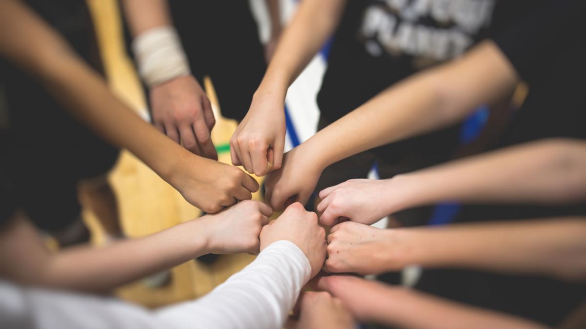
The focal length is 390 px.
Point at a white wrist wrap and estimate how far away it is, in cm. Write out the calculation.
Location: (160, 55)
Edges: (148, 30), (170, 79)
Span in the image = sqrt((170 - 148)**2 + (79 - 30)**2) = 54 px
Physical span ~ 7.5 cm
Distance = focal length * physical span / span in the image = 390 * 7.5 / 54 = 54.2 cm
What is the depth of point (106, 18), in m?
0.498
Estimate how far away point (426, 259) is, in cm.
46.0
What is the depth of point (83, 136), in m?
0.451
